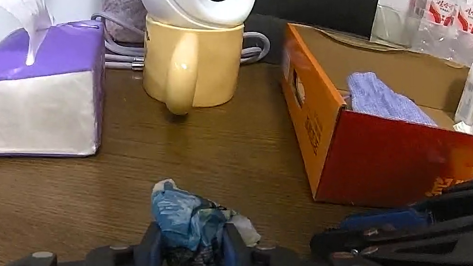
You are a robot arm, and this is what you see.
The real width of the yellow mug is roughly 8.9 centimetres.
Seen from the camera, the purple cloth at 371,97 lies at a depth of 33.6 centimetres.
